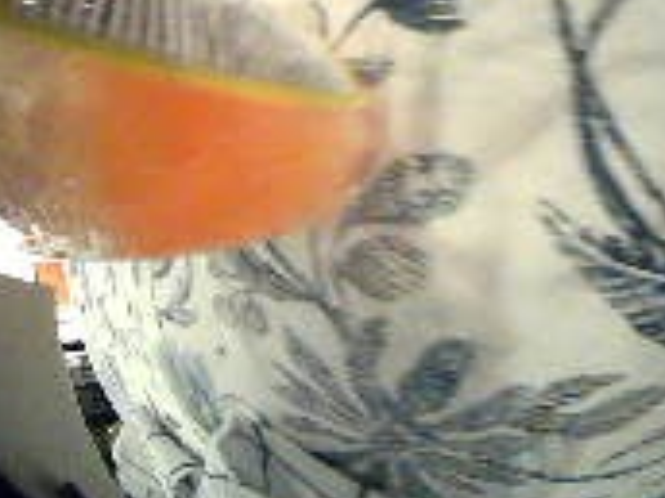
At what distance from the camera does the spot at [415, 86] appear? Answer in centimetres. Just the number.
6
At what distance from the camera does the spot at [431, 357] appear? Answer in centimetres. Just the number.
8
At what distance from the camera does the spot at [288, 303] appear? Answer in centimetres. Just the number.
11
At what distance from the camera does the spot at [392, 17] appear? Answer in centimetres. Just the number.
6
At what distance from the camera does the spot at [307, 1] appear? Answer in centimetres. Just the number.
8
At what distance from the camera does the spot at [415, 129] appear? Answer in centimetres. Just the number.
7
